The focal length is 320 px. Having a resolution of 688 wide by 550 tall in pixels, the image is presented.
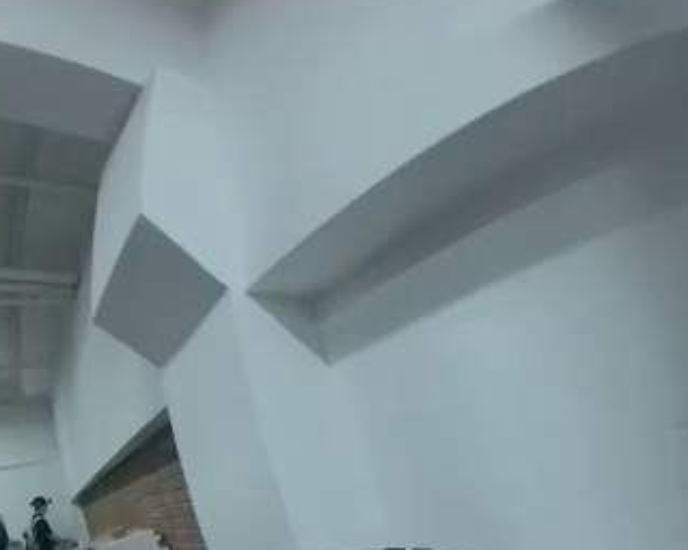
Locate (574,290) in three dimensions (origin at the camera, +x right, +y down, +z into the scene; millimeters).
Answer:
(312, 3, 384)

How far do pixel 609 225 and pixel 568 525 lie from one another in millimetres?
445

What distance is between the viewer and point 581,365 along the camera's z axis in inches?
13.92

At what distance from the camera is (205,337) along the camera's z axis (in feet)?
2.09

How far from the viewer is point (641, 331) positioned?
31.3 cm

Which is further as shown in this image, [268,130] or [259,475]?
[268,130]

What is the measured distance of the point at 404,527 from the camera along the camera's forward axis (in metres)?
0.46

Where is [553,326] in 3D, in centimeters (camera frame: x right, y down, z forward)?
(28.8, 5.7, 39.2)

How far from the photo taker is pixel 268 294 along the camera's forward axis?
64.3 centimetres

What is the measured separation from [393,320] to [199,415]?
44.7 cm

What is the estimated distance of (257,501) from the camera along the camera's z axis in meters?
0.48

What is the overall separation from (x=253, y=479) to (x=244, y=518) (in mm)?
102

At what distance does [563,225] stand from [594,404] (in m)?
0.26

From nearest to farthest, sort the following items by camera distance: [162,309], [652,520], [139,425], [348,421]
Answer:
1. [652,520]
2. [348,421]
3. [162,309]
4. [139,425]

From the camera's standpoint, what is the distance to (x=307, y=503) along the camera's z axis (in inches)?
17.72

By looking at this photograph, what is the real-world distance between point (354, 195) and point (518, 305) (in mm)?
279

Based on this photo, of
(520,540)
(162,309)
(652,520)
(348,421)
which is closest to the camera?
(652,520)

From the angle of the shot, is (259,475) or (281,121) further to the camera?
(281,121)

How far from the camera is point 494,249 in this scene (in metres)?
0.47

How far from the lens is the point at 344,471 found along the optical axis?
0.53 metres

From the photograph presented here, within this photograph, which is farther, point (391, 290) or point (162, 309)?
point (162, 309)

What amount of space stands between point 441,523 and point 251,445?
35.7 centimetres

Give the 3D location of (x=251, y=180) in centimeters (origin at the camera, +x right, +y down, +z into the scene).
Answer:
(-17.7, -18.3, 65.7)
